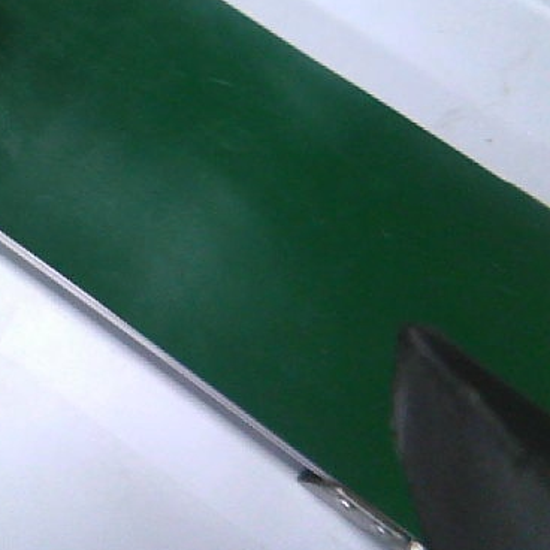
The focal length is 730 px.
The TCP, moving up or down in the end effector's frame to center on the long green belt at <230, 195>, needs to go 4.2 cm down.
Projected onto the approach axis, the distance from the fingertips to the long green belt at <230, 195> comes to 19.1 cm.
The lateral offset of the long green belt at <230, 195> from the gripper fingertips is 1.4 cm to the right.
